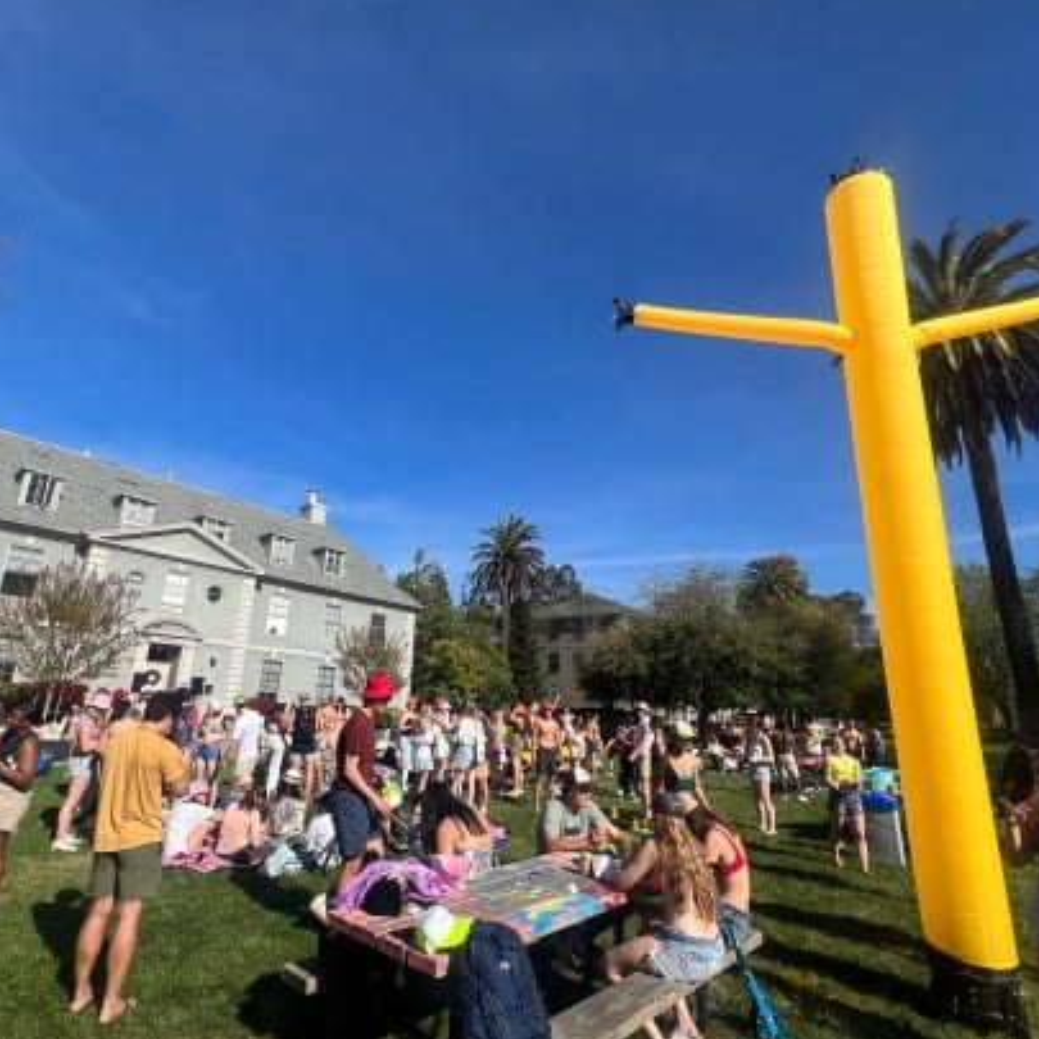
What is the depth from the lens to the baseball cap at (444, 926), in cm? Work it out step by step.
Edge pixels: (414, 927), (473, 927)
True size across the view ~ 32.8 cm
Apparent size = 473 - 414 = 59 px
Focal length ~ 690 px
Depth = focal length * true size / apparent size = 690 * 32.8 / 59 = 383.6 cm
